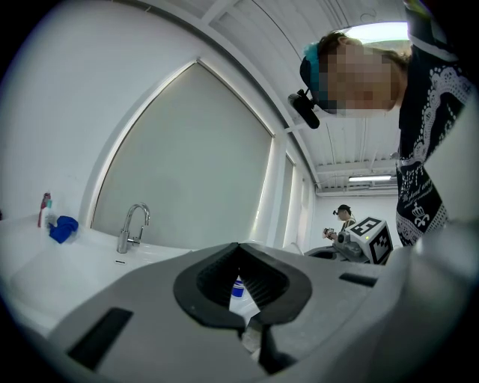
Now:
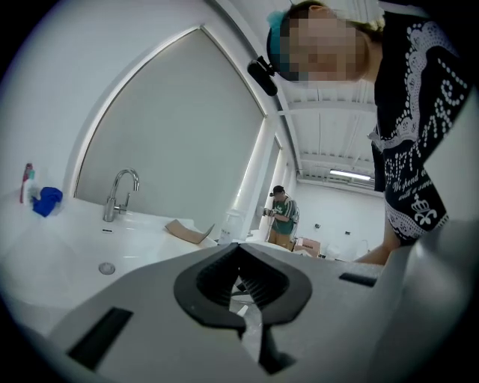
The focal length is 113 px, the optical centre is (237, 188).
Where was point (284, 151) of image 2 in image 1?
[297, 167]
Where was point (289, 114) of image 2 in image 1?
[296, 130]
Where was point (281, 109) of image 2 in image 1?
[287, 126]
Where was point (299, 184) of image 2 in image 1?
[318, 198]
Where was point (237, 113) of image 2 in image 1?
[245, 137]
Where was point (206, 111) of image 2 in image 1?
[214, 140]
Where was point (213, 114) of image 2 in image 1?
[222, 142]
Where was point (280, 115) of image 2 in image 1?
[287, 132]
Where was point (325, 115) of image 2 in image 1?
[331, 123]
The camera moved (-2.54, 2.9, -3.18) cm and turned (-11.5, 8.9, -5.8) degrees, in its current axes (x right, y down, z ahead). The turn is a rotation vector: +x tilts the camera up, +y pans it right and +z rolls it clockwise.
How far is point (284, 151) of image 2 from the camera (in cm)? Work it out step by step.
Match in image 1: (297, 167)
Lens distortion: small
Corrected for the turn = (297, 167) rotated by (11.5, -8.9, 5.8) degrees = (281, 150)
Shift in x = 281 - 284 = -3 px, too small to triangulate
Depth ≈ 271.7 cm
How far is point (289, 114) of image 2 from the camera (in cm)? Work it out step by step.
Match in image 1: (296, 130)
Lens distortion: too large to triangulate
Depth ≈ 173.7 cm
